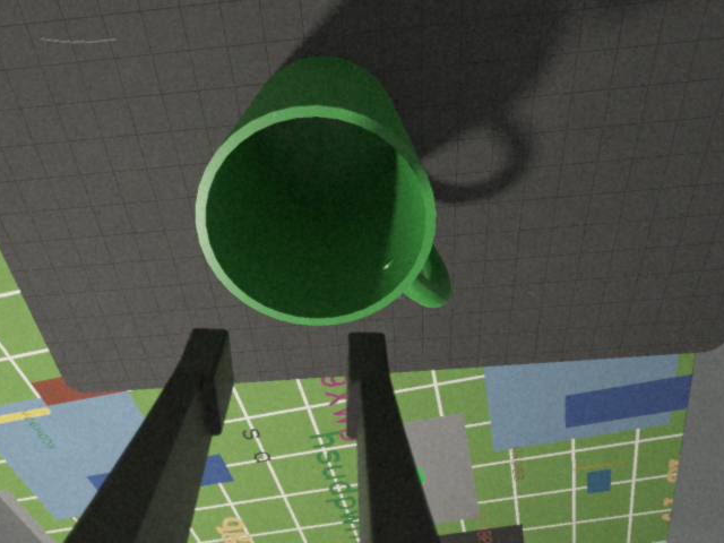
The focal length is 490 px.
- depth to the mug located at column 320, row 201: 10.3 in
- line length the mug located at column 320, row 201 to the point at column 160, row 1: 4.6 in
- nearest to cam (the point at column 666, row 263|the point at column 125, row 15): The point at column 125, row 15
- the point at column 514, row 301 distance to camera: 12.0 in
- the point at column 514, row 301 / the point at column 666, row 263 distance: 3.4 in
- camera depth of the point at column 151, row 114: 9.4 in
